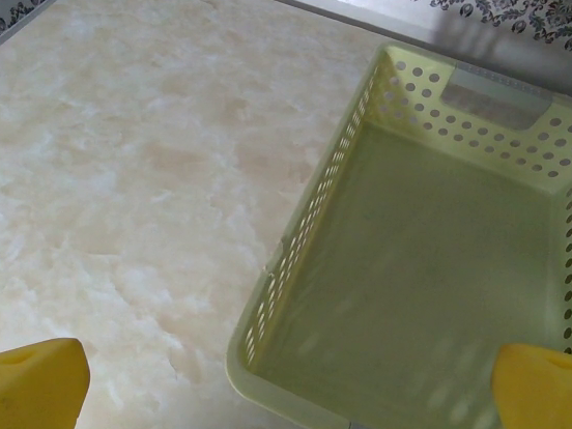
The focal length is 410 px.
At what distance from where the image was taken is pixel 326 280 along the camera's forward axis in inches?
11.88

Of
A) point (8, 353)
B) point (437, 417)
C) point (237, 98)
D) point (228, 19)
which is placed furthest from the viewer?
point (228, 19)

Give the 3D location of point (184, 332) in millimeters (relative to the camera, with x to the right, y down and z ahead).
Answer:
(-68, 79, 274)

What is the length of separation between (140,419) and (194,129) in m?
0.236

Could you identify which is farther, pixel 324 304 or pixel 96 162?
pixel 96 162

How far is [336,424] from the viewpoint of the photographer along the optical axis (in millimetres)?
180

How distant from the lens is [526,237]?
0.343 metres

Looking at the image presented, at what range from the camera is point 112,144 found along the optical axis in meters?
0.348

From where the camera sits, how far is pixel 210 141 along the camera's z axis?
14.28 inches

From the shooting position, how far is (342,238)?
322 mm

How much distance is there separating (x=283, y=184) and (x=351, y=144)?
0.069 meters

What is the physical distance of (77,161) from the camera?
0.336 meters

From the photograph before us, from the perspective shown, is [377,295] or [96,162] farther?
[96,162]

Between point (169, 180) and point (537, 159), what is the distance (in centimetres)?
31.8

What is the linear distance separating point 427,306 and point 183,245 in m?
0.187

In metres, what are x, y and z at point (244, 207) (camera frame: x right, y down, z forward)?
(-0.034, -0.005, 0.330)

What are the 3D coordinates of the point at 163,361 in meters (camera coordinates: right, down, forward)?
(-0.079, 0.095, 0.263)

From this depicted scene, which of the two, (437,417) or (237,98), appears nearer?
(437,417)

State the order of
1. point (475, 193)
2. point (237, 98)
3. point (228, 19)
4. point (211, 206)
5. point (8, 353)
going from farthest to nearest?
point (228, 19) → point (237, 98) → point (475, 193) → point (211, 206) → point (8, 353)

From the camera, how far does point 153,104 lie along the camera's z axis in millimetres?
379

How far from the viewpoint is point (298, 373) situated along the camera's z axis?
26.5 centimetres

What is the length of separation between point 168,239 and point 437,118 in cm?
25.2

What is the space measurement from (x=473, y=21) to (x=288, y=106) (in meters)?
0.245
